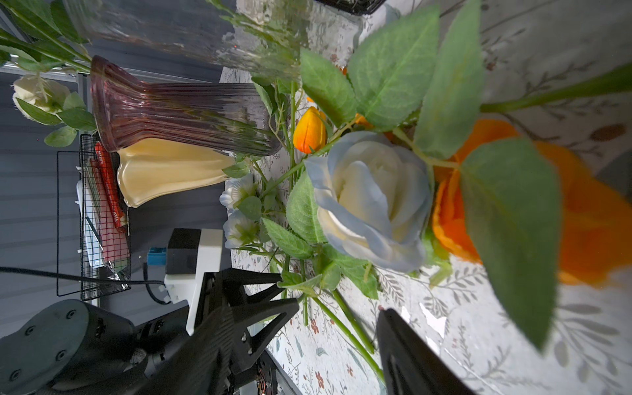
Operator: Is there more horizontal room between the yellow vase @ 163,166 and the left edge of the photo than between it and the right edge?
Robot: no
Operator: If you numbered the yellow vase @ 163,166 and the orange tulip @ 310,132 from right to left, which would get number 1: the yellow vase @ 163,166 or the orange tulip @ 310,132?
Robot: the orange tulip
